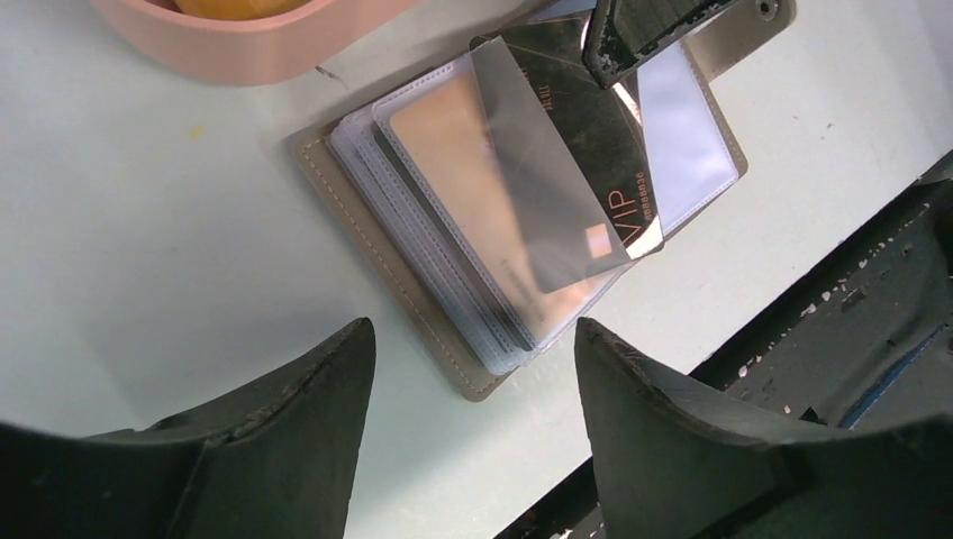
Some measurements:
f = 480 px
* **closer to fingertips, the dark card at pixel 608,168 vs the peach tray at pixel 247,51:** dark card
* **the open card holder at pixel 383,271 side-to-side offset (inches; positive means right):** -1
